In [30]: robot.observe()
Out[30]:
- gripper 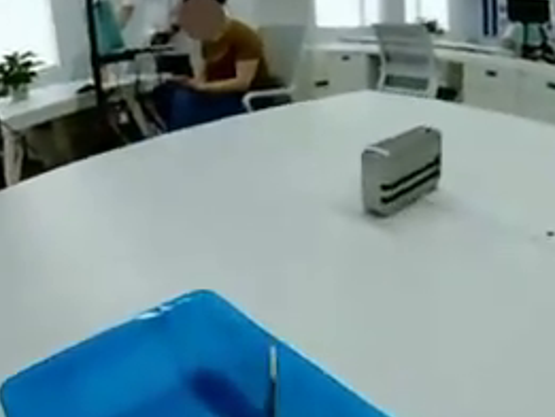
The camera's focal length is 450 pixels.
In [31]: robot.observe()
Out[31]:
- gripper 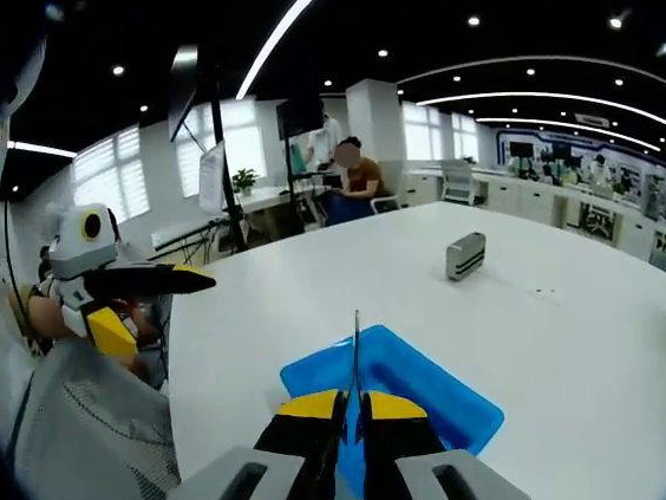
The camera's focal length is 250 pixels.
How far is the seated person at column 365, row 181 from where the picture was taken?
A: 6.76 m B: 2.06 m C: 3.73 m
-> B
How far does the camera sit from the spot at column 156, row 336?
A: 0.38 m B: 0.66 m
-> B
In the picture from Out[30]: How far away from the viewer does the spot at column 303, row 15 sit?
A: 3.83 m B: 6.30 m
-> A
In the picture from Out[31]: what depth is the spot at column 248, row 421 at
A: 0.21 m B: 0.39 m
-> A
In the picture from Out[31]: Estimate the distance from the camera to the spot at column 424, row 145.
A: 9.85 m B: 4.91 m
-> B
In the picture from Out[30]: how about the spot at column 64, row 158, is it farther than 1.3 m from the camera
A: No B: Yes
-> B
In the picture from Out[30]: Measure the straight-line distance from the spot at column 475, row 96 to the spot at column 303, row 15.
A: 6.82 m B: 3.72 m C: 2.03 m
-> C
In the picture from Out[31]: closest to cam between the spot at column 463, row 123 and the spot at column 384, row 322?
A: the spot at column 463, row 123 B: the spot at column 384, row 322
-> B
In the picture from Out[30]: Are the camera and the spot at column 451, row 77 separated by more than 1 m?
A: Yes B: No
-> A
